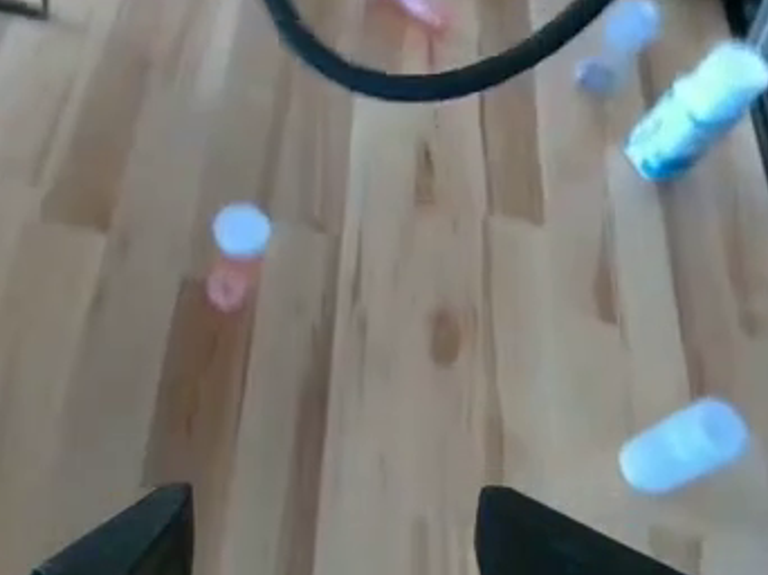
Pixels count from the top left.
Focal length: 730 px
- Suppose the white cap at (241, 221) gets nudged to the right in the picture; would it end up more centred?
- Yes
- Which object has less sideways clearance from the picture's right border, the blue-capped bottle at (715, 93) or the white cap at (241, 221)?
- The blue-capped bottle
